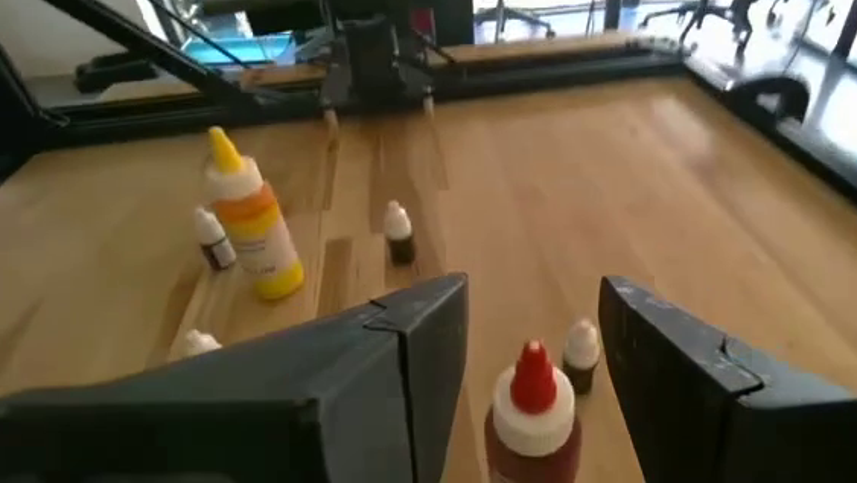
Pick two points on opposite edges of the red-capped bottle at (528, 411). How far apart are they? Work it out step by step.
Real size: about 2.7 cm
Edges: (490, 411), (574, 411)
Size in pixels = 574 - 490 = 84 px
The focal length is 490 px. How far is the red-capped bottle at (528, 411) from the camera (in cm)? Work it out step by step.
Distance from the camera = focal length * real size / size in pixels = 490 * 2.7 / 84 = 15.8 cm
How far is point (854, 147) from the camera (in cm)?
202.7
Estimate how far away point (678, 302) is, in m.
0.32
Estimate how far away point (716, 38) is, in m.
3.06
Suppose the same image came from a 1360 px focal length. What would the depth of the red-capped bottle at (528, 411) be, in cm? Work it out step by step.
Distance from the camera = focal length * real size / size in pixels = 1360 * 2.7 / 84 = 43.7 cm
